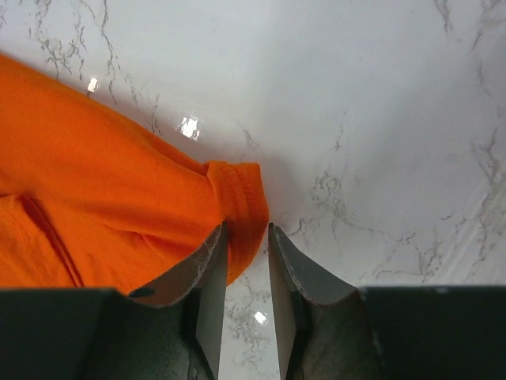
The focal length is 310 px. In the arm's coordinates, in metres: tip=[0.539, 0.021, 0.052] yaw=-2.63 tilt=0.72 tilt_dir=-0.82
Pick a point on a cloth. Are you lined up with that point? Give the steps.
Cloth: pixel (106, 206)
Going straight down, the gripper lands at: (252, 226)
Offset right in the picture: about -0.091 m
Offset up in the picture: about 0.006 m
Picture right, in the arm's axes = (cos(yaw), sin(yaw)) = (cos(-2.63), sin(-2.63)) = (-0.872, -0.490)
Picture up, in the arm's axes = (-sin(yaw), cos(yaw)) = (0.490, -0.872)
Move = offset right * picture right + offset up * picture up = -0.091 * (-0.872, -0.490) + 0.006 * (0.490, -0.872) = (0.082, 0.039) m
New position = tip + move = (0.539, 0.021) + (0.082, 0.039) = (0.621, 0.060) m
Distance to move = sqrt(0.082^2 + 0.039^2) = 0.091 m
Lined up (within 0.02 m)? 0.091 >= 0.02, so no
